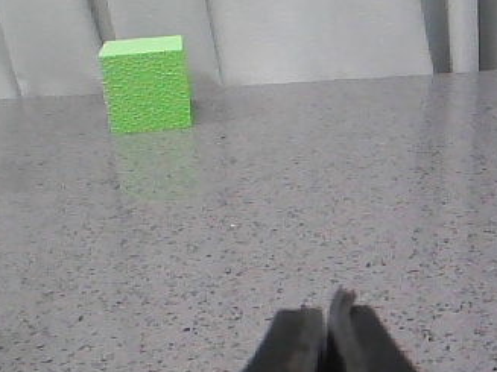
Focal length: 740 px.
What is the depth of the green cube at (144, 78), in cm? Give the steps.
Actual size ≈ 7.4 cm
Endpoints: (141, 38), (150, 131)
Size in pixels = √((150 - 141)² + (131 - 38)²) = 93 px
Depth = focal length · actual size / size in pixels = 740 · 7.4 / 93 = 58.9 cm
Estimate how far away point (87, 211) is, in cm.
42.6
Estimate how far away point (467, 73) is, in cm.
68.3
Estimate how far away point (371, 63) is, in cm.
68.8
